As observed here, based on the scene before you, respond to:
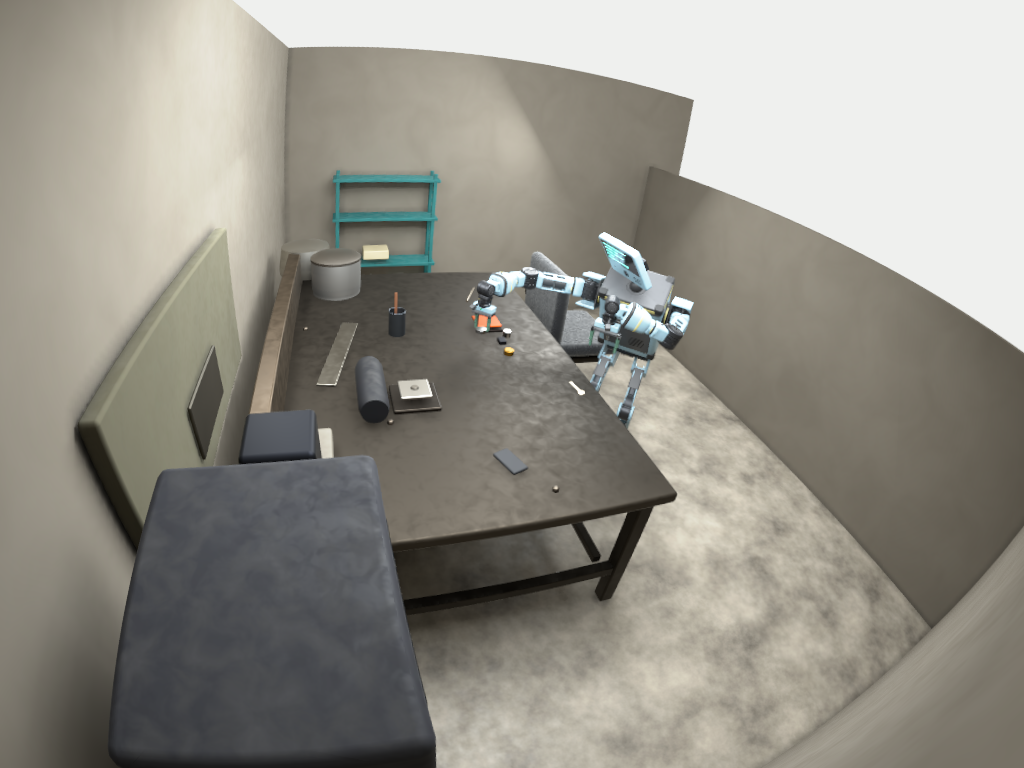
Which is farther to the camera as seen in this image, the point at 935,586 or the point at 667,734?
the point at 935,586

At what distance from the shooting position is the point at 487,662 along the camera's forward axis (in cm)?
183.1

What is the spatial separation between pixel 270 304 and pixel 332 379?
4.320 ft

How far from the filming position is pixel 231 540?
0.526 m

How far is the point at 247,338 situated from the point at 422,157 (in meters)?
2.410

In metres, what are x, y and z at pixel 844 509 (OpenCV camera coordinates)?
(2.220, 0.838, 2.698)

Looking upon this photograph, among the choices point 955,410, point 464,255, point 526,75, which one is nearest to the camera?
point 955,410

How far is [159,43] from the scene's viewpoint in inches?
30.61

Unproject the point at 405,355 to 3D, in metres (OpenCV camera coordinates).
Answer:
(-0.517, -0.138, 2.350)

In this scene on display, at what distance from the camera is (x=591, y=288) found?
2540 mm

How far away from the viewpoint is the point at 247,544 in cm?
52.7

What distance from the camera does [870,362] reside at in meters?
2.493

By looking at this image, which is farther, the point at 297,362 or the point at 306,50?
the point at 306,50

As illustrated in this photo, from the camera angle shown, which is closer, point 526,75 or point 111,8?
point 111,8

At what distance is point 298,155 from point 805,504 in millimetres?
4636

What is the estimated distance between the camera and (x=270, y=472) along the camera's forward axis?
0.638 metres

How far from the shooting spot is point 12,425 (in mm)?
416

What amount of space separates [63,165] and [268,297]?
8.325 feet

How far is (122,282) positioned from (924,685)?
58.17 inches

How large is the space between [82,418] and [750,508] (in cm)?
321.7

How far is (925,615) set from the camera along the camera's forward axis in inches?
78.77

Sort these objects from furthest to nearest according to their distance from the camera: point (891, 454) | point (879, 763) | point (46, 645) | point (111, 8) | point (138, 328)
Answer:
point (891, 454)
point (138, 328)
point (111, 8)
point (46, 645)
point (879, 763)

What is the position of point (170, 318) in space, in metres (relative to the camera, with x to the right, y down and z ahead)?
(-0.828, -0.159, 0.989)
